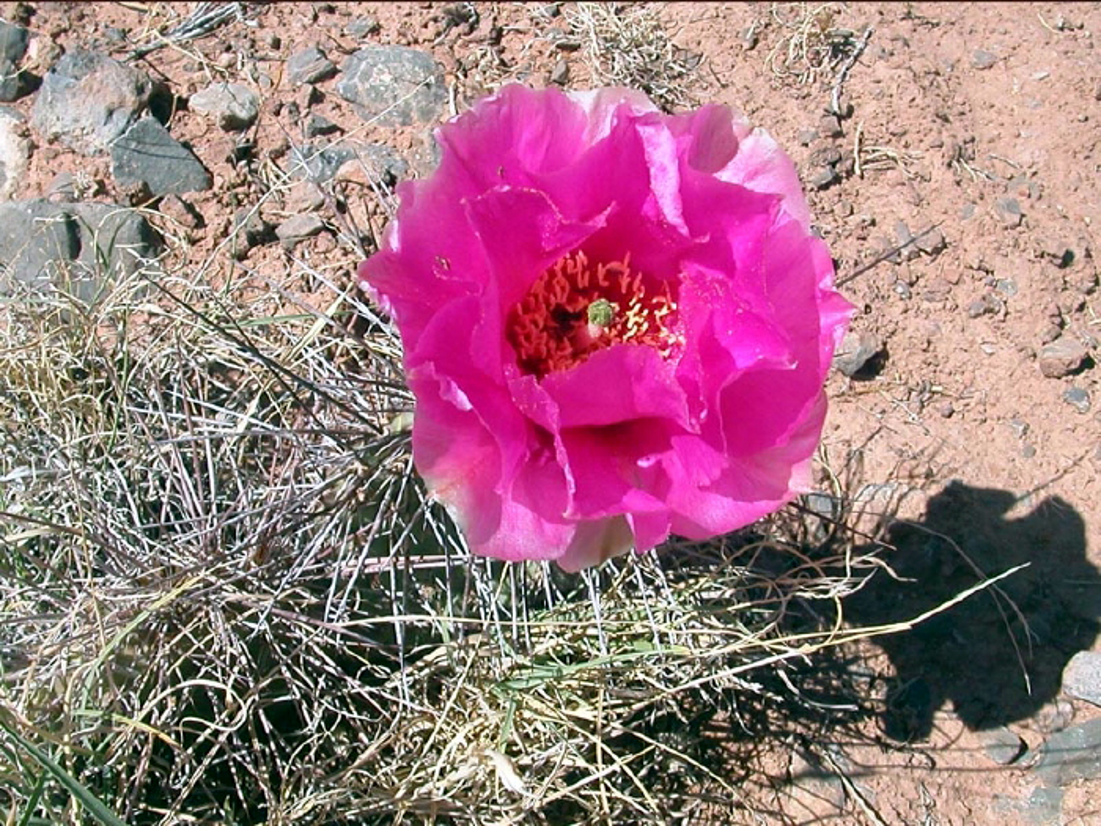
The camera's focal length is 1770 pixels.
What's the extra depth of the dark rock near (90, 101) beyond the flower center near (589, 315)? 4.2 in
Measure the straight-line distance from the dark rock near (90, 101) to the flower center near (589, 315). 6.3 in
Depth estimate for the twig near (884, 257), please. 11.9 in
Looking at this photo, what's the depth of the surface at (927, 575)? 13.7 in
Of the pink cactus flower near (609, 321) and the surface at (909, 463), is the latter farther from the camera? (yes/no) Yes
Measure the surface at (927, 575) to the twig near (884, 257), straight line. 3.0 in
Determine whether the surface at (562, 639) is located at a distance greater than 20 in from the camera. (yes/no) No
